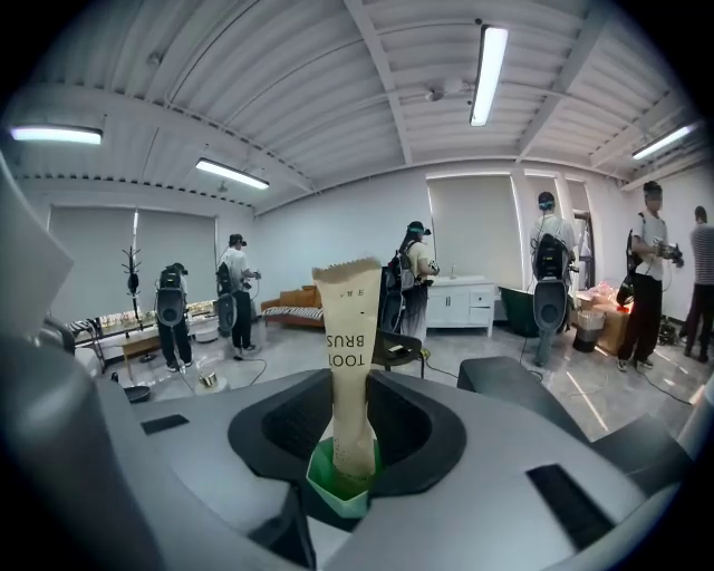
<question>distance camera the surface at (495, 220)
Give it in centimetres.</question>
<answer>The surface at (495, 220) is at a depth of 216.6 centimetres.</answer>
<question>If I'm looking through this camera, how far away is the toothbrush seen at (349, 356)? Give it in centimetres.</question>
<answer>The camera sees the toothbrush seen at (349, 356) at a depth of 10.1 centimetres.</answer>
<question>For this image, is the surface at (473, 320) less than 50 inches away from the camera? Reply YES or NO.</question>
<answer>NO</answer>
